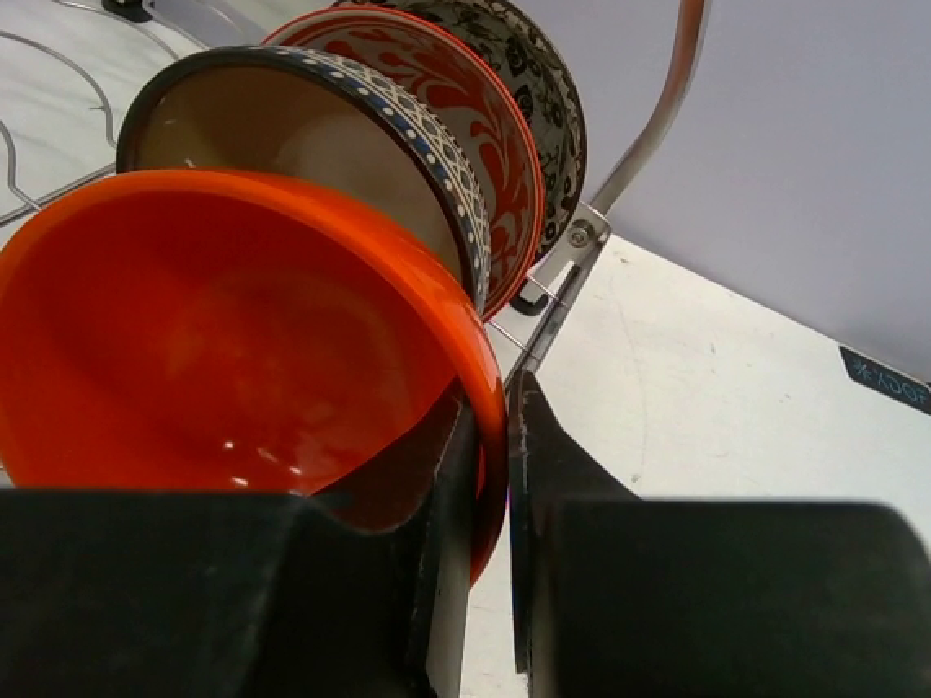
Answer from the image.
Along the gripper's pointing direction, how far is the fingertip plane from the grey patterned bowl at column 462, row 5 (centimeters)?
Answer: Roughly 13.4 centimeters.
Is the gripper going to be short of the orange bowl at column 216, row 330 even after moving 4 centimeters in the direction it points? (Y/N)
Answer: N
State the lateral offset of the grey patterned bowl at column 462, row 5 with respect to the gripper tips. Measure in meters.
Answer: That's 0.015 meters left.
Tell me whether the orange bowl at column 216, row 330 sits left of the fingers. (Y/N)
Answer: Y
